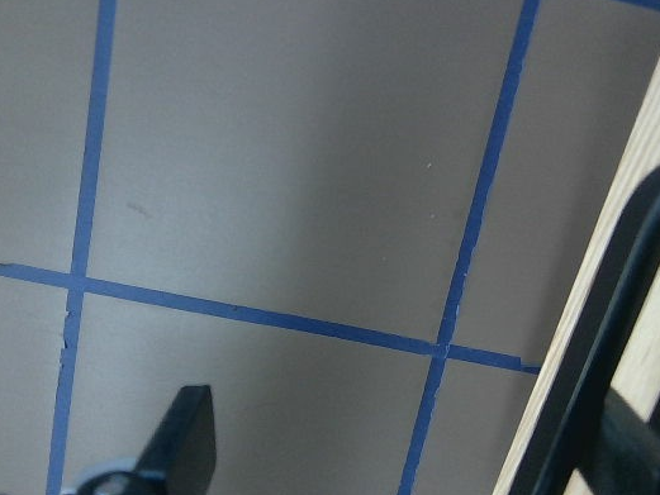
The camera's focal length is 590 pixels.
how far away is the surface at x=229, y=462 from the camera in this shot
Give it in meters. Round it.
0.41 m

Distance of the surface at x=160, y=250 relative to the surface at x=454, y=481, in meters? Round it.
0.26 m

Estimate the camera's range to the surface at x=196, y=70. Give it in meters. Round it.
0.36 m

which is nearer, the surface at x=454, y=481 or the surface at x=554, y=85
the surface at x=554, y=85

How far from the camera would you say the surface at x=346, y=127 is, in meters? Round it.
0.36 m

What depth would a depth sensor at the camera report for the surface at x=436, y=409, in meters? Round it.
0.40 m

